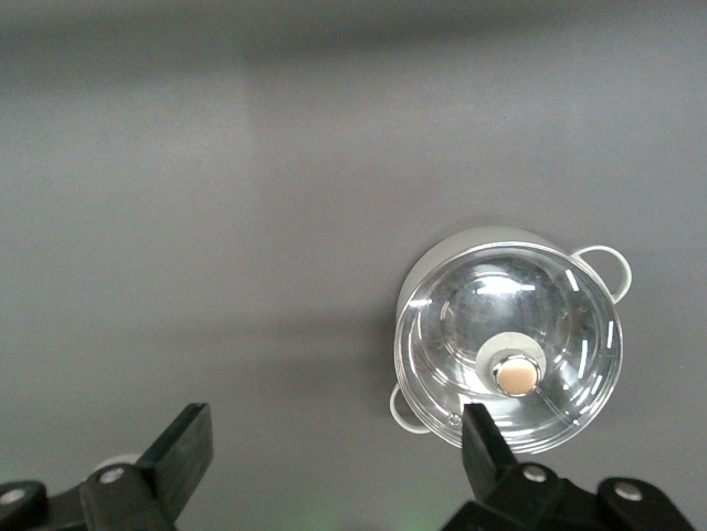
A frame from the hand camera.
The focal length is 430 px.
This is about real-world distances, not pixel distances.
Straight-line distance, the spot at (314, 87) to the spot at (464, 293): 336 mm.
The segment joining the spot at (19, 254) and the spot at (243, 430) has a length of 451 mm.
The distance between the camera and the spot at (464, 293) comes out to 557 mm.
Of the spot at (57, 477) and the spot at (314, 87), the camera is closer to the spot at (314, 87).
Looking through the camera, the spot at (19, 254) is about 669 mm away.
The depth of the spot at (74, 18) is 587 mm.
